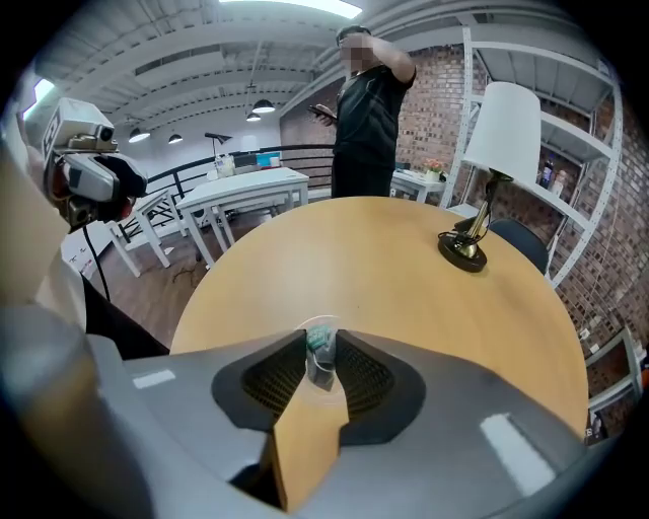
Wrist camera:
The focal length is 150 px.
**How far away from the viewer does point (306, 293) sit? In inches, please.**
10.0

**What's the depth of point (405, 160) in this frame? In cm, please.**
174.3

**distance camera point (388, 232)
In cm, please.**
40.1

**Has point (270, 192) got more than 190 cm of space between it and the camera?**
no

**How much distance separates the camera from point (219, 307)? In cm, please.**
22.6

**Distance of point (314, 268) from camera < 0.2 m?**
no

